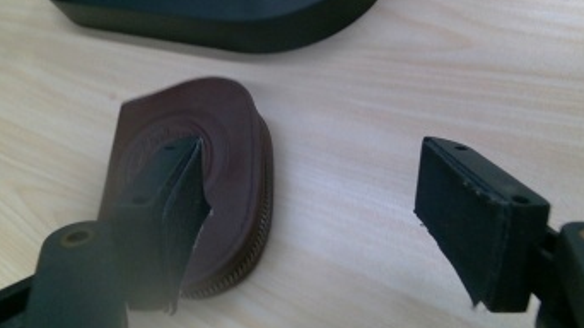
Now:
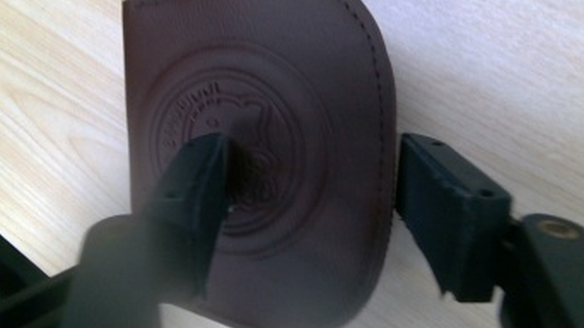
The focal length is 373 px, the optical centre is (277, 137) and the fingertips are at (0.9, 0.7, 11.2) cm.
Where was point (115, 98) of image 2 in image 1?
[99, 178]
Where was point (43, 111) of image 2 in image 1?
[40, 198]
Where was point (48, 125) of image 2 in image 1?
[41, 207]
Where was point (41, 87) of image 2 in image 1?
[46, 182]
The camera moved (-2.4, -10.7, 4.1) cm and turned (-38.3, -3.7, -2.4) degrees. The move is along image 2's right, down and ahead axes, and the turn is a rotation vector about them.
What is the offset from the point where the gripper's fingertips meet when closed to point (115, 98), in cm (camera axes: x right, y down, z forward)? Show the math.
In image 1: (99, 178)
Lens distortion: small
With the camera's turn undone = (99, 178) rotated by (38.3, 3.7, 2.4) degrees = (104, -102)
Parallax in y = -102 - 98 = -200 px
Pixels from centre = -102 - 137 = -239 px
Depth = (focal length * move down - pixels from centre * move ahead) / parallax = (373 * (-10.7) - (-239) * 4.1) / (-200) = (-3991.1 - (-979.9)) / (-200) = -3011.2 / (-200) = 15.1 cm
Right of the camera = (x - centre x) * depth / focal length = (115 - 277) * 15.1 / 373 = -6.6 cm
Down from the camera = (y - centre y) * depth / focal length = (98 - 137) * 15.1 / 373 = -1.6 cm
Offset = (right, down, depth) - fingertips = (-6.6, -1.6, 15.1) - (0.9, 0.7, 11.2) = (-7.5, -2.3, 3.9) cm
Would closing now pinch that exact spot? no
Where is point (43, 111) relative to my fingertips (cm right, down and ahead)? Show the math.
In image 1: (40, 198)
Lens distortion: small
With the camera's turn undone = (40, 198) rotated by (38.3, 3.7, 2.4) degrees = (47, -78)
Parallax in y = -78 - 111 = -189 px
Pixels from centre = -78 - 137 = -215 px
Depth = (focal length * move down - pixels from centre * move ahead) / parallax = (373 * (-10.7) - (-215) * 4.1) / (-189) = (-3991.1 - (-881.5)) / (-189) = -3109.6 / (-189) = 16.5 cm
Right of the camera ~ -10.5 cm
Down from the camera ~ -1.2 cm
Offset = (right, down, depth) - fingertips = (-10.5, -1.2, 16.5) - (0.9, 0.7, 11.2) = (-11.4, -1.9, 5.3) cm
Would closing now pinch that exact spot? no
